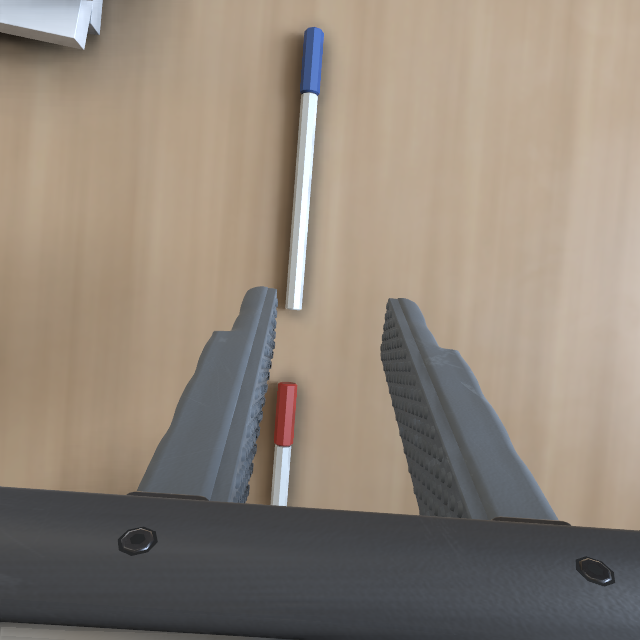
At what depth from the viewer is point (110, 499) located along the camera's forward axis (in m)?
0.075

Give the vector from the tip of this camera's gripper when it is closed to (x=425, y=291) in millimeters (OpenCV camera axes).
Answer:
(52, -16, 83)

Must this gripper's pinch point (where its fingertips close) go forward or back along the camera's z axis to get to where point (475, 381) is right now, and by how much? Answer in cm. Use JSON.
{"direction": "back", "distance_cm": 6.4}

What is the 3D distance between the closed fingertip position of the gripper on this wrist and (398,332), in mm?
38

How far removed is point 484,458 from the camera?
111mm

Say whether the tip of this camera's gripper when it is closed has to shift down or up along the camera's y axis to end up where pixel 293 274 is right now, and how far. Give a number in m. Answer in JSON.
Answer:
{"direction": "up", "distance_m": 0.024}

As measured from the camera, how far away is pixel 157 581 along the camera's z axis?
0.208 feet

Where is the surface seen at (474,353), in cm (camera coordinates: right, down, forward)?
(8.2, 1.8, 29.3)

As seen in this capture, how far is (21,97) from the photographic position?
0.279m

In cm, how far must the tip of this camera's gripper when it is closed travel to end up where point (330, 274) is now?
8.4

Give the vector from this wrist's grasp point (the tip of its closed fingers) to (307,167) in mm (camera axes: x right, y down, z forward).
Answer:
(-10, -78, 70)

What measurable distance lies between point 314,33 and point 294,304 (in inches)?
5.34

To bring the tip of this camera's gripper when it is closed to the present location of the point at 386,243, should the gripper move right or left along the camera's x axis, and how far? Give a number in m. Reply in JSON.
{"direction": "right", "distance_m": 0.031}

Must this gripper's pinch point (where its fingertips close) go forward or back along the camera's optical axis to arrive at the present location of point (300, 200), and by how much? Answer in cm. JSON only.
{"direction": "forward", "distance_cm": 7.0}

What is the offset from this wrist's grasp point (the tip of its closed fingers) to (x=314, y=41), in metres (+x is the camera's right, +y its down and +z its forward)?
(-0.006, -0.140, 0.067)

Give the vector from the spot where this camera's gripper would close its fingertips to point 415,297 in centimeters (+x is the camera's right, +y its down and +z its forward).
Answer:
(4.7, -1.3, 8.3)

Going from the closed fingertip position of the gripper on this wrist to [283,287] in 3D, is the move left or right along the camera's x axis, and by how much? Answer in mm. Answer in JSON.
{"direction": "left", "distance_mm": 23}

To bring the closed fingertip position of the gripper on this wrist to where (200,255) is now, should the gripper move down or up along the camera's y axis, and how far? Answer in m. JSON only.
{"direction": "up", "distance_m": 0.034}
